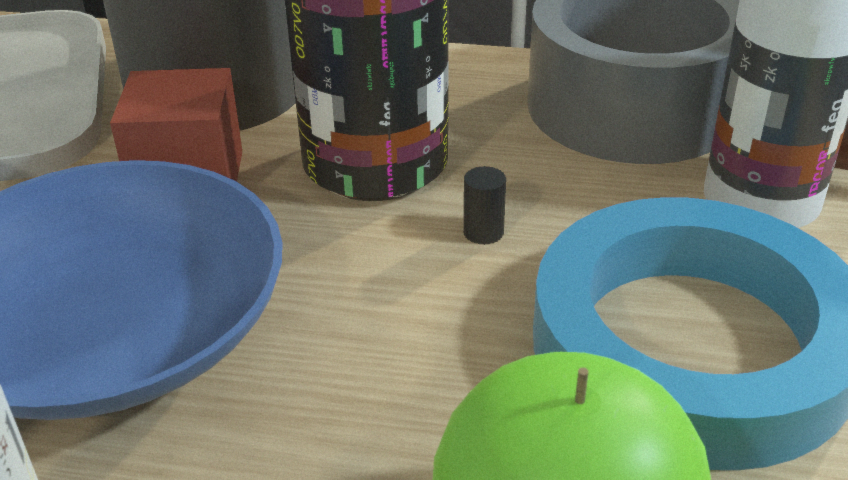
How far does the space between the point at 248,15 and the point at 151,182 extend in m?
0.094

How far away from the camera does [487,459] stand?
241mm

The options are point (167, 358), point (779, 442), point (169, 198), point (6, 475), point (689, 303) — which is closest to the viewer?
point (6, 475)

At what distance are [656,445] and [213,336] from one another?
0.564 ft

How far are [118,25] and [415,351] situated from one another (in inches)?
8.39

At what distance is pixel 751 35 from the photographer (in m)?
0.367

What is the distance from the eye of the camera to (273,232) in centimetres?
35.8

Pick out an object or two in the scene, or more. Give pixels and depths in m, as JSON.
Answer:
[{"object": "bowl", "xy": [126, 283], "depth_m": 0.379}]

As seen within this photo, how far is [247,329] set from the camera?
32.5 cm

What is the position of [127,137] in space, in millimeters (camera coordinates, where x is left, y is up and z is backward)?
(119, 41, -401)

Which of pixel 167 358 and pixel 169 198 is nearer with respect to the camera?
pixel 167 358

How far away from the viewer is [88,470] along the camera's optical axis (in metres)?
0.314

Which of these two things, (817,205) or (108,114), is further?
(108,114)

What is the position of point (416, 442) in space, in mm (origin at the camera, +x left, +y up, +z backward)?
(2, -65, -321)

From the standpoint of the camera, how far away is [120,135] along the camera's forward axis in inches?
15.75

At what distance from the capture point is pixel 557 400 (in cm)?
24.4

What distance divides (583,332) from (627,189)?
4.79 inches

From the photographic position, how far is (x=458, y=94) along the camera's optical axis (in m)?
0.495
